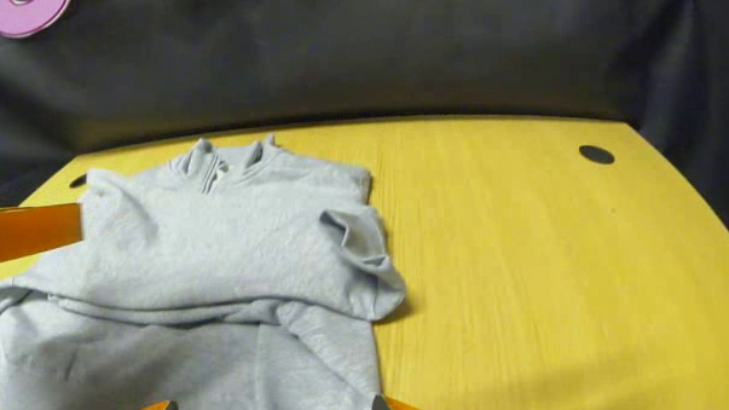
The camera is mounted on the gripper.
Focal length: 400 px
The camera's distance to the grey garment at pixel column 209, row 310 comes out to 266 mm.
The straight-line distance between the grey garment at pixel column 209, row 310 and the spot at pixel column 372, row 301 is 125 mm.
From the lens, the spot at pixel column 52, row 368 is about 203 mm away.
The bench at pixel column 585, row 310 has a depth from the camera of 272 mm.
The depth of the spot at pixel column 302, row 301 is 269 mm.
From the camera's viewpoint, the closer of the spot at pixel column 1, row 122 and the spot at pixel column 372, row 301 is the spot at pixel column 372, row 301.
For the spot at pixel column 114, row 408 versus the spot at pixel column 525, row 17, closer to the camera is the spot at pixel column 114, row 408.
